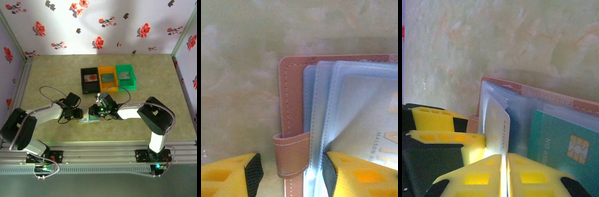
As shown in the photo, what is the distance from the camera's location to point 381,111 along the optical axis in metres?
0.078

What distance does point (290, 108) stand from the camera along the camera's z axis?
83 millimetres

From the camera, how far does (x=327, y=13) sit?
0.081 metres

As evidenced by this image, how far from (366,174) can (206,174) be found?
0.225ft

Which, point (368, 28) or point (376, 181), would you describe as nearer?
point (376, 181)

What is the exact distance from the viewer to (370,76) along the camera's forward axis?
7.3cm

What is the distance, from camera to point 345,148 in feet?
0.279

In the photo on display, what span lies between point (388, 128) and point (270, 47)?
0.070 metres

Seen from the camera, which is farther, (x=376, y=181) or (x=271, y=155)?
(x=271, y=155)

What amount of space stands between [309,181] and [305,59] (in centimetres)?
6.8

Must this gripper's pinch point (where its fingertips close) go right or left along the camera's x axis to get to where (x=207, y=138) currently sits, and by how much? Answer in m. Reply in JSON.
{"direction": "left", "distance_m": 0.042}

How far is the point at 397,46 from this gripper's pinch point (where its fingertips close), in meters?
0.086

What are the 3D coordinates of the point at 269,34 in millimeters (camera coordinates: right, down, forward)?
(-14, -30, 76)

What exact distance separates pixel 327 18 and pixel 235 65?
0.168 ft

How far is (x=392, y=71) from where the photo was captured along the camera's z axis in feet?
0.239

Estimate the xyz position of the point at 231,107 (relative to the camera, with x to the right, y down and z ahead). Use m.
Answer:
(-0.034, 0.005, 0.079)

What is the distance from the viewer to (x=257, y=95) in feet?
0.265

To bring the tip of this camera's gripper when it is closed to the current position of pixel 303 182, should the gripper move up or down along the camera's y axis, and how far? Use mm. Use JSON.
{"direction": "down", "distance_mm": 21}

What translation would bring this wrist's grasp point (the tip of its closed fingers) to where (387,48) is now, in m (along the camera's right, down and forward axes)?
(0.055, -0.058, 0.000)

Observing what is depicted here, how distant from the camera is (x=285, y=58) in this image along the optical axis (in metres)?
0.080

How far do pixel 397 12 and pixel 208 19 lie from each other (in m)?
0.098

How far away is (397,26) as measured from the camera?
94 mm

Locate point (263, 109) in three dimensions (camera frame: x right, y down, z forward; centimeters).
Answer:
(-1.9, 0.6, 8.3)

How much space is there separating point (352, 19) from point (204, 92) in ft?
0.273
